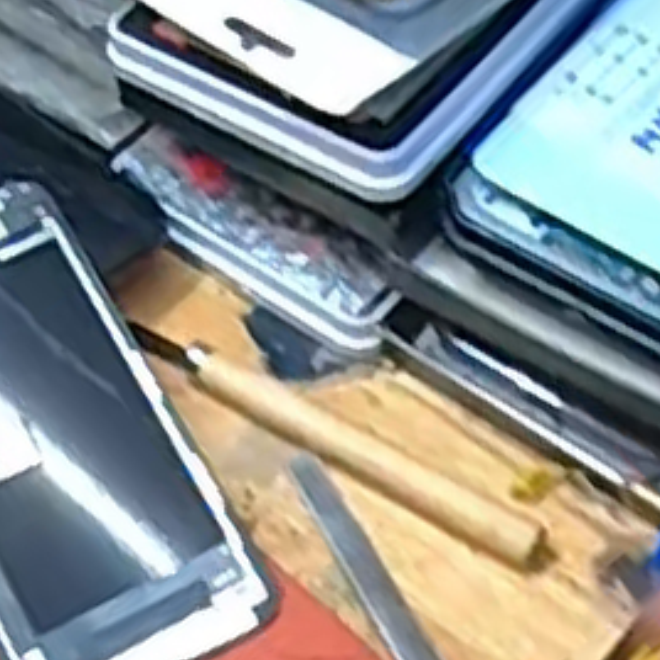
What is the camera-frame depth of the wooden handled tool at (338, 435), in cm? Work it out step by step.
Edge pixels: (135, 338), (548, 559)
Actual size parallel to the image plane: about 12.5 cm
Apparent size = sqrt((548 - 135)^2 + (559 - 338)^2) = 468 px
Focal length: about 1550 px
Distance from the camera = focal length * actual size / apparent size = 1550 * 12.5 / 468 = 41.4 cm
